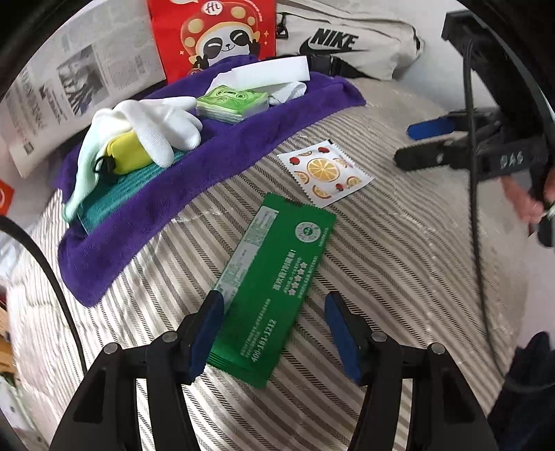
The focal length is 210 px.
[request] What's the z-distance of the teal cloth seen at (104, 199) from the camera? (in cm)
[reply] Roughly 12.4 centimetres.
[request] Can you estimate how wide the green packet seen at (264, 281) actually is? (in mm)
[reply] Roughly 53 millimetres.
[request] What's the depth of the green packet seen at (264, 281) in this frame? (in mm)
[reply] Roughly 129 millimetres.
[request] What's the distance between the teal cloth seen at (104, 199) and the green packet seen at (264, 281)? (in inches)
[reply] Roughly 5.4 inches.
